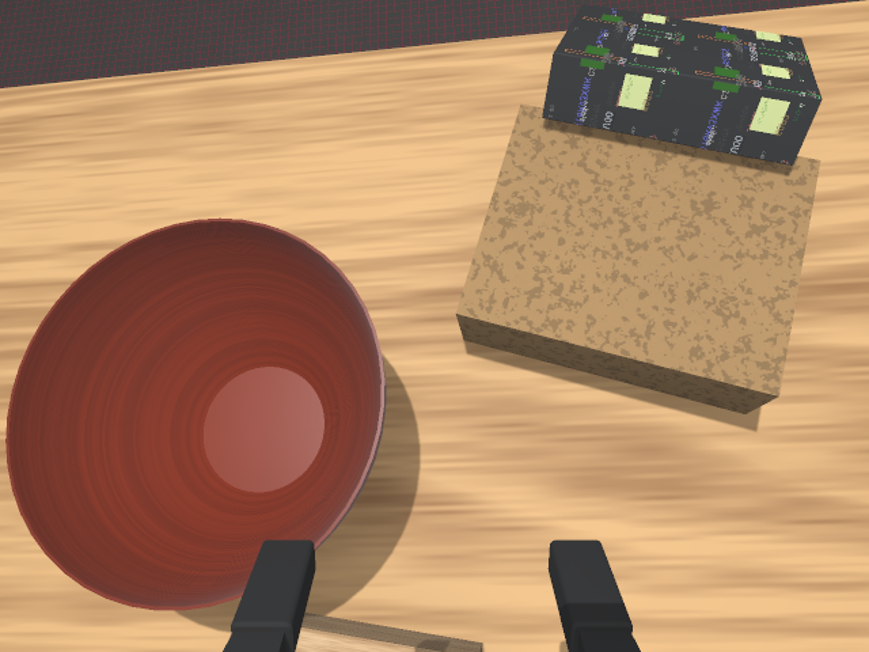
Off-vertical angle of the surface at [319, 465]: 43°
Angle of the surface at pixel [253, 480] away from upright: 90°
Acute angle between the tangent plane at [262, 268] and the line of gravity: 25°
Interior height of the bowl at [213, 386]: 77mm
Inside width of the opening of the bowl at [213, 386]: 149mm
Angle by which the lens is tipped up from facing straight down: 18°
